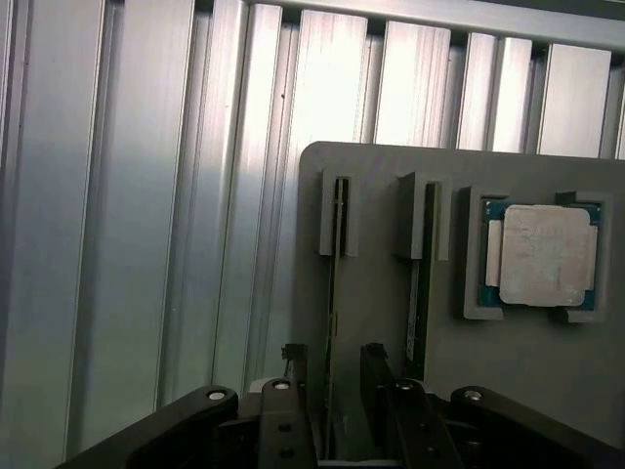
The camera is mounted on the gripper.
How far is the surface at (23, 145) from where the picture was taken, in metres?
The depth is 0.171 m.
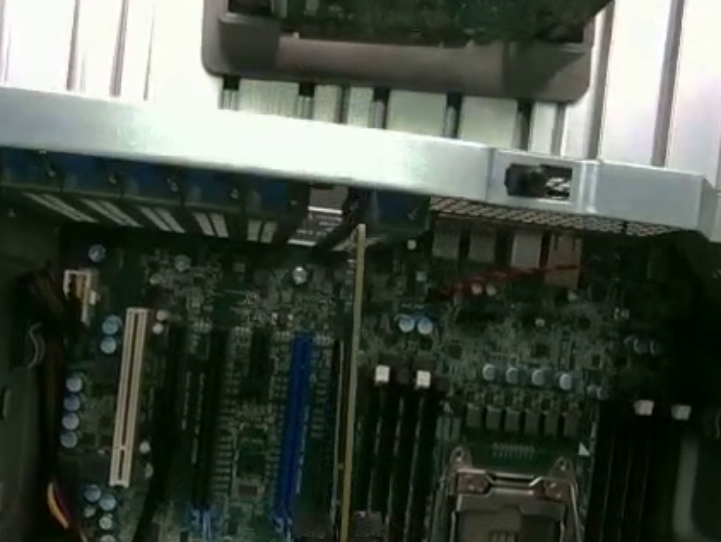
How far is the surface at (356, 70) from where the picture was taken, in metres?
The depth is 0.364 m.
